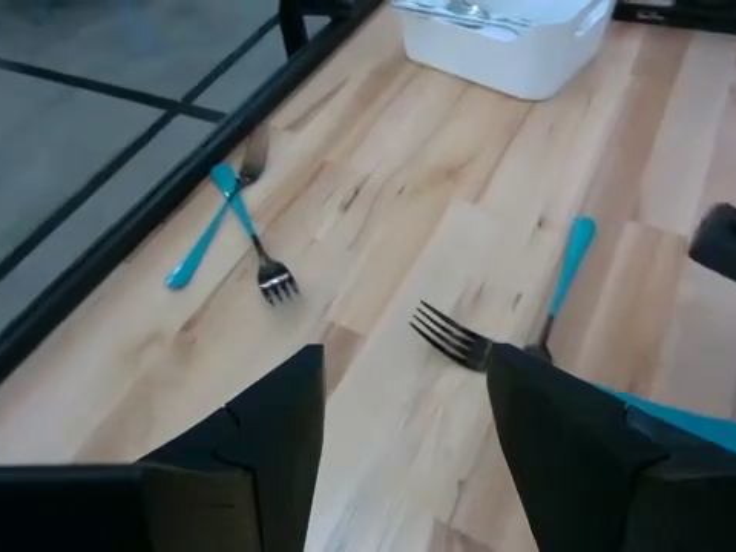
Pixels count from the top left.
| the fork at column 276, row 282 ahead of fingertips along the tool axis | 26.6 centimeters |
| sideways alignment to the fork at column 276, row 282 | 7.7 centimeters left |
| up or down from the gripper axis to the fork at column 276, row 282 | down |
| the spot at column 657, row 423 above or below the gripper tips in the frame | below |
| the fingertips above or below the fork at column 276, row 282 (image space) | below |
